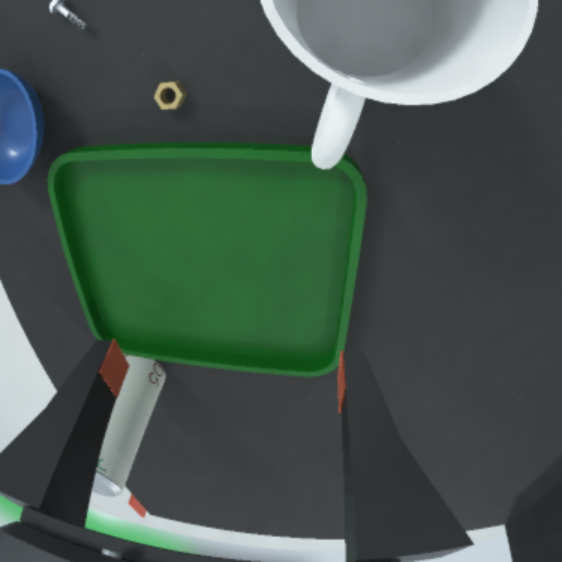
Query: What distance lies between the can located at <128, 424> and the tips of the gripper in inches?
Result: 7.8 in.
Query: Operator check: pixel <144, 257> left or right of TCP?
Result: Left.
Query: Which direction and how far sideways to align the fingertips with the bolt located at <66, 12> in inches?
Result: Left by 4.9 in.
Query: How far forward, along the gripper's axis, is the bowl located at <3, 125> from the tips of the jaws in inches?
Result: 5.6 in.
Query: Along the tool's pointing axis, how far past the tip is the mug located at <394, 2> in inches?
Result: 5.5 in.
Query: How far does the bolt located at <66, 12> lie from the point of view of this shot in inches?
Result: 6.0 in.
